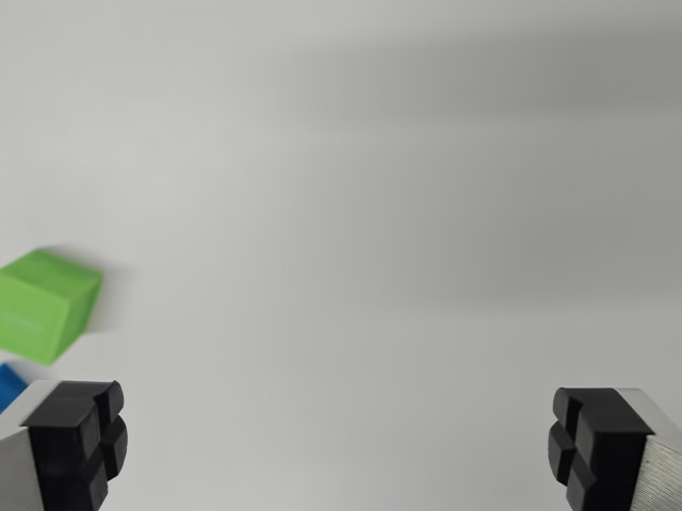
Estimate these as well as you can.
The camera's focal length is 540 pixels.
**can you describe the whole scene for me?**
it's a mostly empty light grey surface with some soft shadows across it. a bright green block sits at the left edge with a bit of something blue just below it. two black gripper fingers poke in from the lower left and lower right corners.

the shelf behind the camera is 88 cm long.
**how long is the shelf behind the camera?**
88 cm

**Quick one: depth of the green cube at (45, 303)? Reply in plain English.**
365 millimetres, roughly.

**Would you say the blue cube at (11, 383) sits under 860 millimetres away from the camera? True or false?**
true

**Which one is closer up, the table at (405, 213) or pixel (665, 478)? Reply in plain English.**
Pixel (665, 478) is in front.

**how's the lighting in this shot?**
soft and even, with faint shadows

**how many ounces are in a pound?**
there are 16 ounces in a pound.

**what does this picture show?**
a gripper's two black-tipped fingers over a plain pale grey surface, with a green block and part of a blue object at the left edge.

